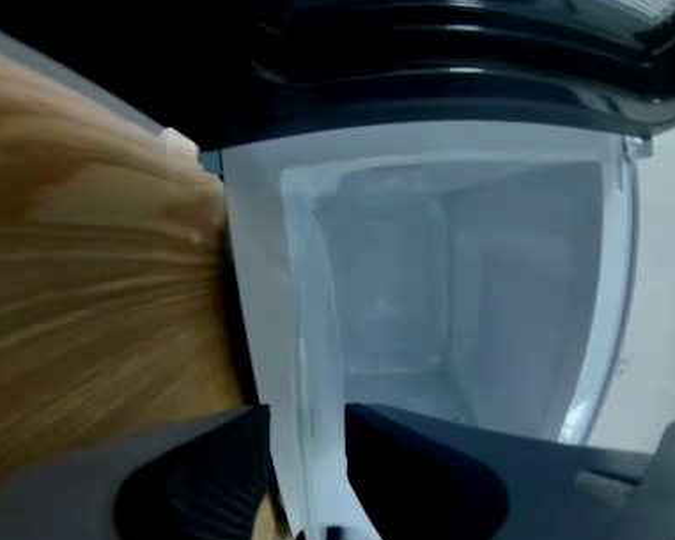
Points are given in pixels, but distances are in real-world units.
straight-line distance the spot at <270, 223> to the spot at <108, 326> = 74 mm
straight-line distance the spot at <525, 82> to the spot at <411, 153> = 52 mm
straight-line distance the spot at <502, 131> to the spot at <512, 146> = 9 mm
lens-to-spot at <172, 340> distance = 100 mm
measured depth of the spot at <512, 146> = 107 mm
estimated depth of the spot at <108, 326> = 68 mm
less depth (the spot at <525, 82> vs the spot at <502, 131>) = the spot at <525, 82>
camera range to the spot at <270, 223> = 112 mm
